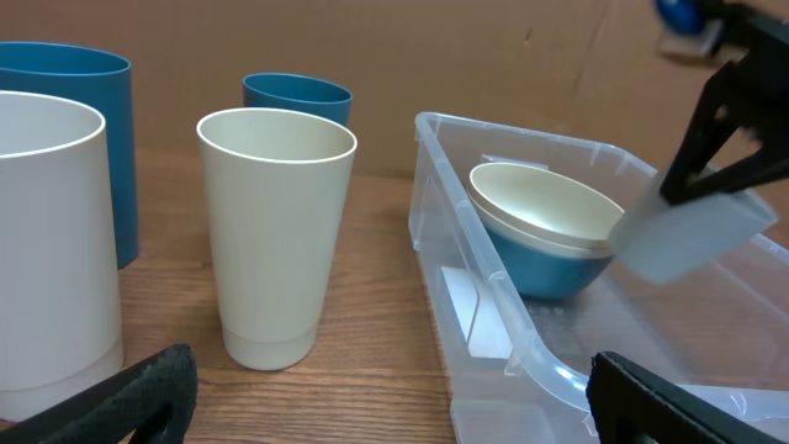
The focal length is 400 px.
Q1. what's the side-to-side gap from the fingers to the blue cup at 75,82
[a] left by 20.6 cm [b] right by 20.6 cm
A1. a

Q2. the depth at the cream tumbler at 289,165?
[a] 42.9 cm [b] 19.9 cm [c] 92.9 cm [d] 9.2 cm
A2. b

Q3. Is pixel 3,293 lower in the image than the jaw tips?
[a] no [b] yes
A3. a

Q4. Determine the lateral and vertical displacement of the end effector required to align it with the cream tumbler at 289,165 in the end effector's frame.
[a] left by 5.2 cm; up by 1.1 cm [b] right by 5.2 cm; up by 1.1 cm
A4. a

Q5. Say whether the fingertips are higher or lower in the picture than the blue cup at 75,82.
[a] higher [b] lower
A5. b

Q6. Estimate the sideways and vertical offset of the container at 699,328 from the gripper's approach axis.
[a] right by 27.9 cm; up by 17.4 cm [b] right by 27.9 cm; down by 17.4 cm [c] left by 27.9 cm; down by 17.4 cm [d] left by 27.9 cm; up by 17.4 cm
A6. b

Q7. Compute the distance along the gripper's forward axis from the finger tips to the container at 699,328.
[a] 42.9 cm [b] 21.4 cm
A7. b

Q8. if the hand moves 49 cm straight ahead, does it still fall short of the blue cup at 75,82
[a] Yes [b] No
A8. b

